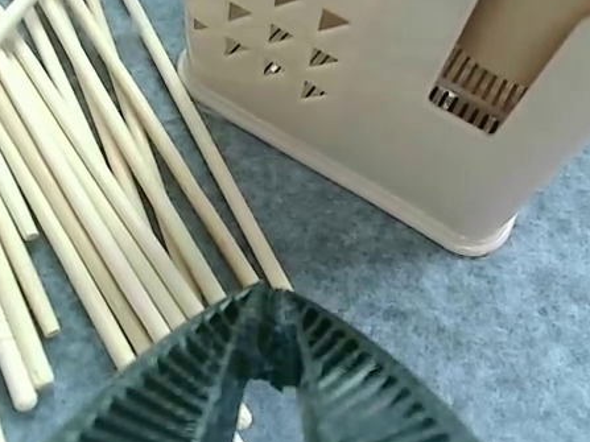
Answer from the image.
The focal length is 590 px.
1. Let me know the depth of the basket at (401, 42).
6.4 in.
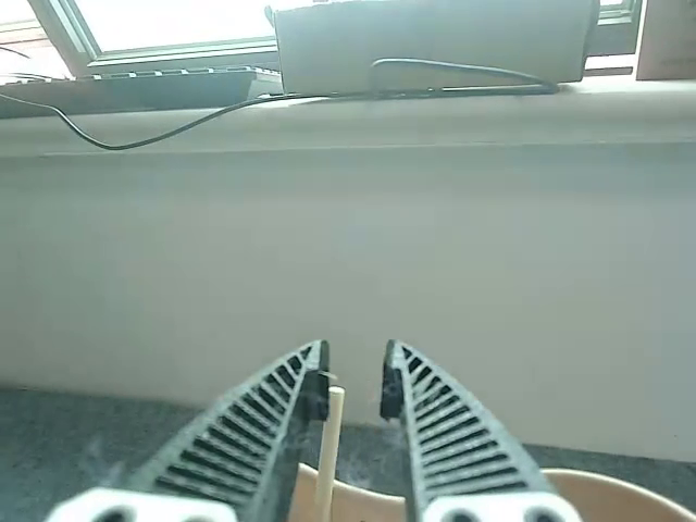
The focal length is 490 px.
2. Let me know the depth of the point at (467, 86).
11.7 in.
